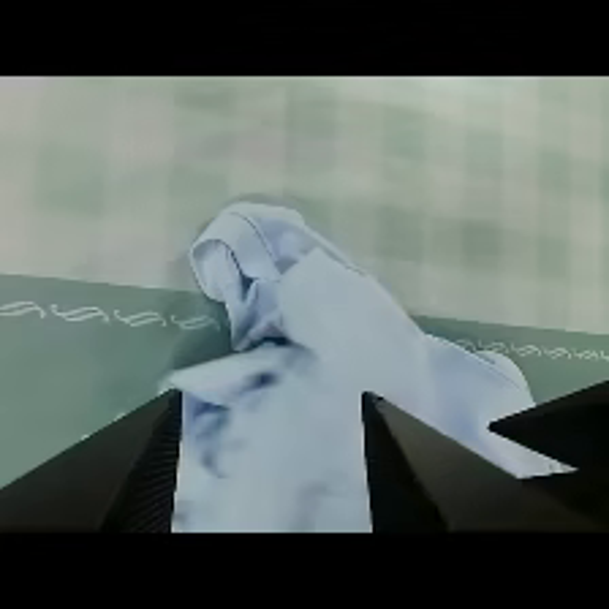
the spot at (x=131, y=406) distance from lens: 15 inches
camera range to the spot at (x=31, y=311): 14 inches
the spot at (x=248, y=403) vs the spot at (x=395, y=303) nearer: The spot at (x=248, y=403)
viewer distance to the spot at (x=42, y=213): 14 inches
the spot at (x=31, y=311) to the spot at (x=395, y=303) straight line: 10 inches
